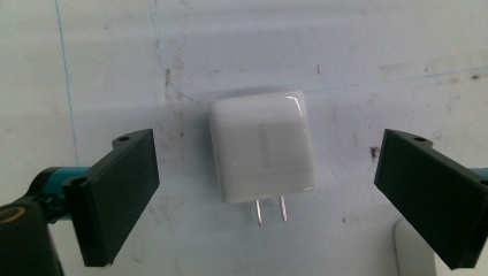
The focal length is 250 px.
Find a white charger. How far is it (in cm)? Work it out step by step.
Position in the image: (258, 122)
Opposite edges: (254, 94), (269, 197)
Apparent size = sqrt((269 - 254)^2 + (197 - 94)^2) = 104 px
Real size: about 5.1 cm
Depth = focal length * real size / apparent size = 250 * 5.1 / 104 = 12.3 cm
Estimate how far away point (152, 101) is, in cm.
14.0
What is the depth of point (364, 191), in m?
0.142
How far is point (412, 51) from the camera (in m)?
0.145
